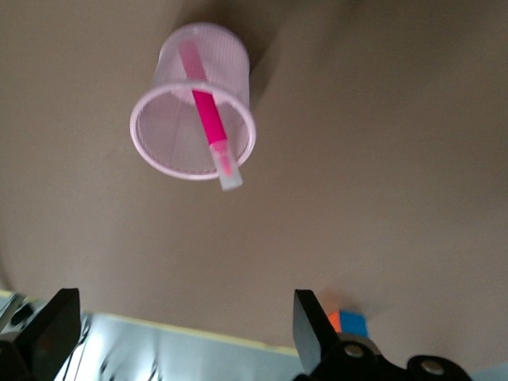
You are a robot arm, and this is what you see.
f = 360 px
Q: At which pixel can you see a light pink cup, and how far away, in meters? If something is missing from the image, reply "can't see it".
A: 225,62, 0.254 m
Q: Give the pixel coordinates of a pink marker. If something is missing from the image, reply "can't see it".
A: 210,118
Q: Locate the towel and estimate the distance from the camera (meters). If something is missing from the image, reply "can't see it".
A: can't see it
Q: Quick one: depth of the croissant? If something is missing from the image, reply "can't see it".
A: can't see it
